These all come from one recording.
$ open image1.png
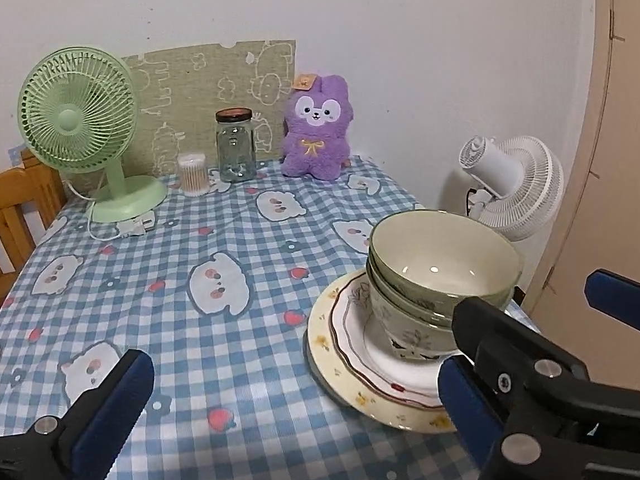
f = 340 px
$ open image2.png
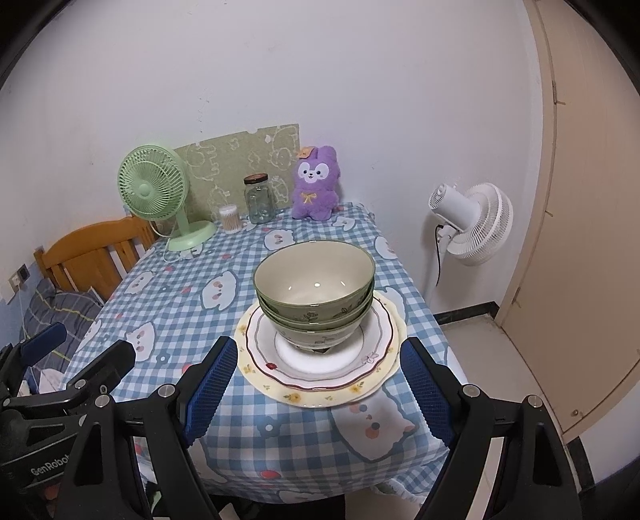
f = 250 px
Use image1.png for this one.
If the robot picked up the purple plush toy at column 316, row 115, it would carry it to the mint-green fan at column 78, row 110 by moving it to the left in the frame.
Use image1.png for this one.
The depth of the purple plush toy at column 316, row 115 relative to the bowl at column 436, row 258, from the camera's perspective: farther.
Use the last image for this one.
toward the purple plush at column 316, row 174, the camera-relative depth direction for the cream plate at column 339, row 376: farther
